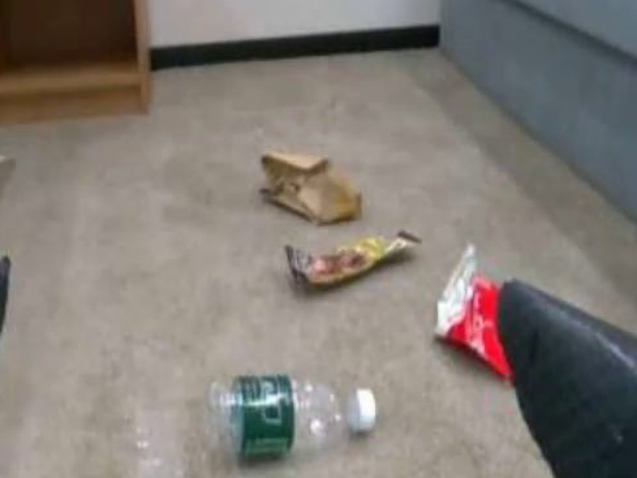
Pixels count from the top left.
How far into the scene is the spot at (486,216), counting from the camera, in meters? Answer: approx. 1.117 m
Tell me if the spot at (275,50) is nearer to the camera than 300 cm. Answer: yes
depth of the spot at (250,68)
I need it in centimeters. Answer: approx. 181.6 cm
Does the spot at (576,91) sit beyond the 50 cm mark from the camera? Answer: yes
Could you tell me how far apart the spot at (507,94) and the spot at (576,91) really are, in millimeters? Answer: approx. 276 mm
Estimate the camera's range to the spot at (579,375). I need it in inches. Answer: approx. 4.4 in
